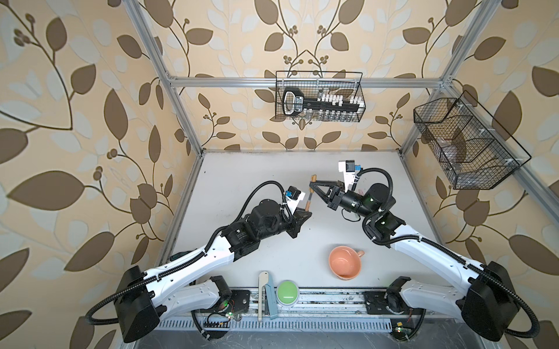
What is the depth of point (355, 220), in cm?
67.0
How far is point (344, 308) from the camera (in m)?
0.74
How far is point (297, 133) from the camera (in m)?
1.17
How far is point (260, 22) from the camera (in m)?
0.78
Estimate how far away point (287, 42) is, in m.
0.82
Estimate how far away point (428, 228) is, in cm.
93.4
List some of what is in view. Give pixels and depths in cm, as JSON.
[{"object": "peach ceramic mug", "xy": [345, 262], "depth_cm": 83.3}, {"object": "black white remote tool", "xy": [294, 103], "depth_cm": 85.3}, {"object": "beige blue flat tool", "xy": [265, 281], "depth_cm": 76.5}, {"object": "green round button", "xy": [288, 293], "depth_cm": 75.0}]
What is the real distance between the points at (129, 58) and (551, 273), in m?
1.42
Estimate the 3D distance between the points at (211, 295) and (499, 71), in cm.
113.6
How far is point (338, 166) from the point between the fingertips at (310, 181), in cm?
10.1
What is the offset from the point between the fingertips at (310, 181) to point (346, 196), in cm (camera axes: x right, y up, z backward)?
9.8, -3.9, 4.6
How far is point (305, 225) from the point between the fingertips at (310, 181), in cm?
14.5
